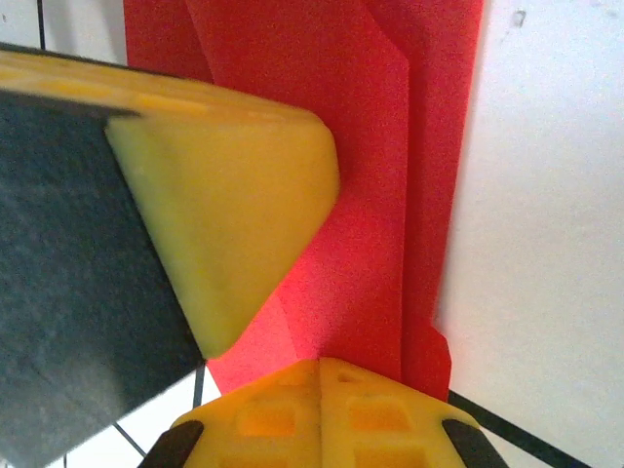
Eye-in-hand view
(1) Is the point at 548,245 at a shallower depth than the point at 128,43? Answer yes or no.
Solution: yes
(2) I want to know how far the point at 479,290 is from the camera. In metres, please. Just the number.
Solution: 0.069
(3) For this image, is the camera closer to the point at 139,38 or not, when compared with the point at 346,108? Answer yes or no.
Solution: no
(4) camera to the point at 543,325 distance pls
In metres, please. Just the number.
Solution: 0.064
